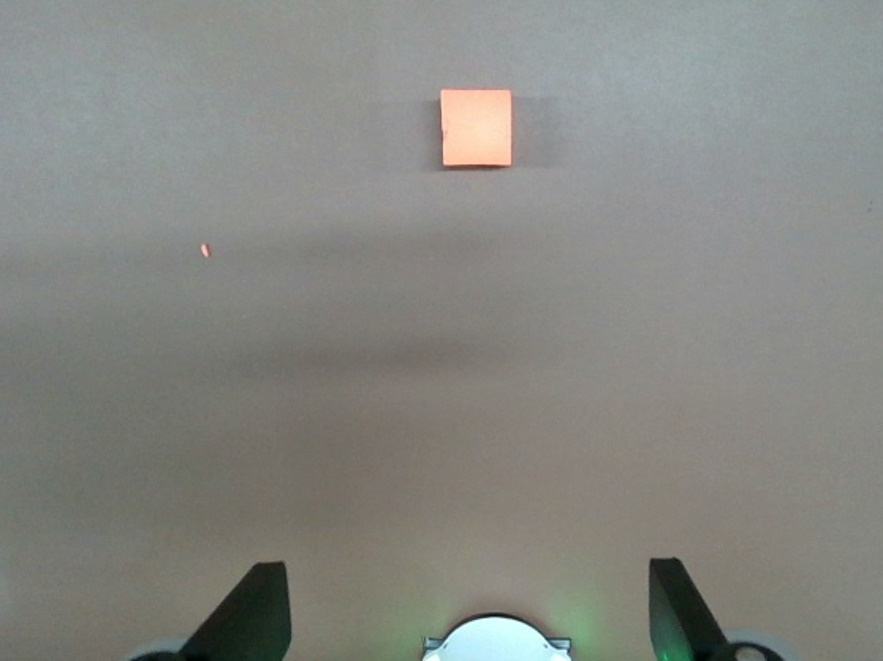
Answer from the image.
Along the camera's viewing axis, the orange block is 52.4 cm out.
